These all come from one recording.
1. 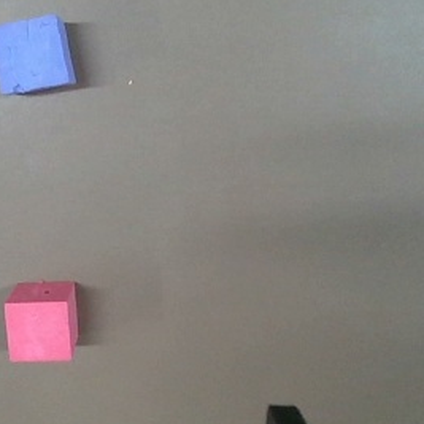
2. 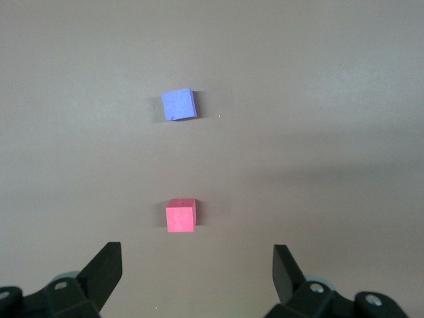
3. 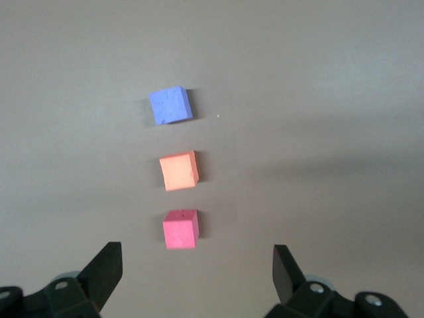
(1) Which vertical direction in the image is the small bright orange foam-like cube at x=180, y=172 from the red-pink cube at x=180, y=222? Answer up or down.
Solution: Up
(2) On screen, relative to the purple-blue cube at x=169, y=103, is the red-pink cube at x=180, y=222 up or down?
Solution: Down
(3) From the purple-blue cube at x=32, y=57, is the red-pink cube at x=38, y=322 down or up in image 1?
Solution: Down
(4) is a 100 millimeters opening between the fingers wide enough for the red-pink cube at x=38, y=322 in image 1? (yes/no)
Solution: Yes
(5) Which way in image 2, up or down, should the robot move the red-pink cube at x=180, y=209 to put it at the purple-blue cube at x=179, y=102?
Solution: Up
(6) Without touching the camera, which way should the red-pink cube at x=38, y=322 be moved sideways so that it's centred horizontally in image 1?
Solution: Right
